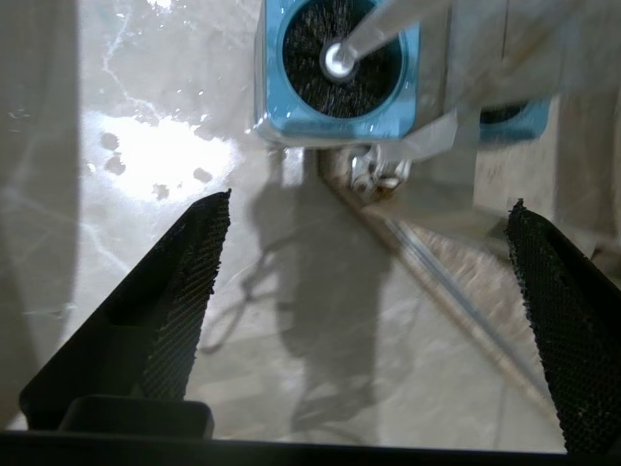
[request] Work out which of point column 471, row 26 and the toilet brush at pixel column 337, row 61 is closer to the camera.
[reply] toilet brush at pixel column 337, row 61
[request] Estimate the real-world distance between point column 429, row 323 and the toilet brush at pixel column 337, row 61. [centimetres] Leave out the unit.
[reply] 35.4
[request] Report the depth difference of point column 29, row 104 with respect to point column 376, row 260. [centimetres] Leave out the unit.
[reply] -9.7
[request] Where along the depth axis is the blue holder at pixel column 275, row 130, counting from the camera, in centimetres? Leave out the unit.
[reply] 27.3
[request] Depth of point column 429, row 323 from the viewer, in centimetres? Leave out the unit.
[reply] 51.0
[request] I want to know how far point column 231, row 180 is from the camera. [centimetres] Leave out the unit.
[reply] 43.5
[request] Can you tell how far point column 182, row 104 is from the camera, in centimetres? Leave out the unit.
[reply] 41.3
